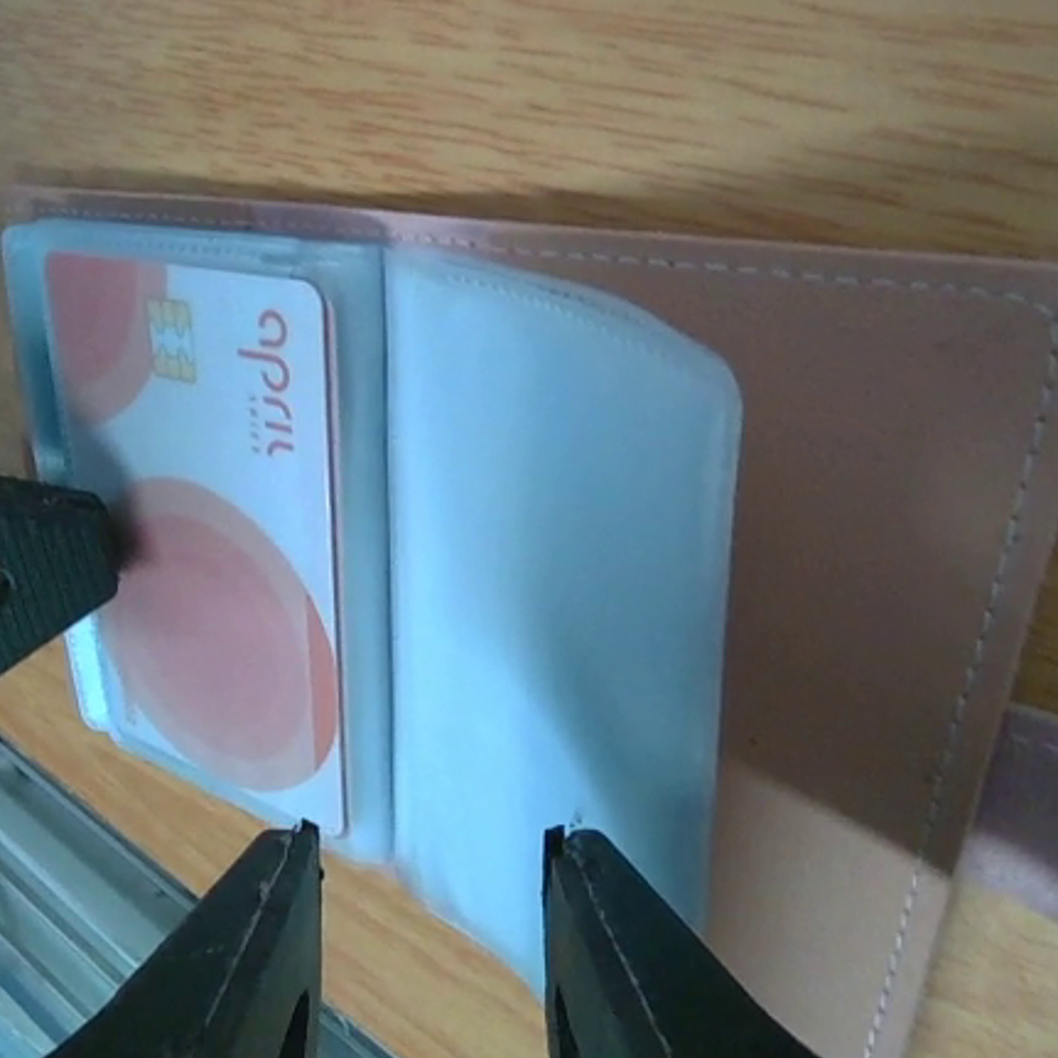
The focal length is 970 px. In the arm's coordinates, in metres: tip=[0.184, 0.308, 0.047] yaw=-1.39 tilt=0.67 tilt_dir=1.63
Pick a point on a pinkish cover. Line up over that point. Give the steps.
Pinkish cover: at (899, 521)
Spot straight below the gripper: (565, 762)
Offset right in the picture ~ 0.028 m
Offset up in the picture ~ 0.032 m
Picture right, in the arm's axes = (cos(yaw), sin(yaw)) = (cos(-1.39), sin(-1.39)) = (0.180, -0.984)
Picture up, in the arm's axes = (-sin(yaw), cos(yaw)) = (0.984, 0.180)
Move = offset right * picture right + offset up * picture up = 0.028 * (0.180, -0.984) + 0.032 * (0.984, 0.180) = (0.037, -0.022) m
Goal = tip + move = (0.184, 0.308) + (0.037, -0.022) = (0.221, 0.286) m
Length of the move = sqrt(0.037**2 + (-0.022)**2) = 0.043 m
Lined up before the move (within 0.02 m)? 0.043 >= 0.02, so no
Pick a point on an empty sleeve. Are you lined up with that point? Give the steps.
Empty sleeve: at (556, 570)
Spot straight below the gripper: (565, 762)
Offset right in the picture ~ -0.003 m
Offset up in the picture ~ 0.023 m
Picture right, in the arm's axes = (cos(yaw), sin(yaw)) = (cos(-1.39), sin(-1.39)) = (0.180, -0.984)
Picture up, in the arm's axes = (-sin(yaw), cos(yaw)) = (0.984, 0.180)
Move = offset right * picture right + offset up * picture up = -0.003 * (0.180, -0.984) + 0.023 * (0.984, 0.180) = (0.022, 0.007) m
Goal = tip + move = (0.184, 0.308) + (0.022, 0.007) = (0.206, 0.315) m
Length of the move = sqrt(0.022**2 + 0.007**2) = 0.023 m
Lined up (within 0.02 m)? 0.023 >= 0.02, so no
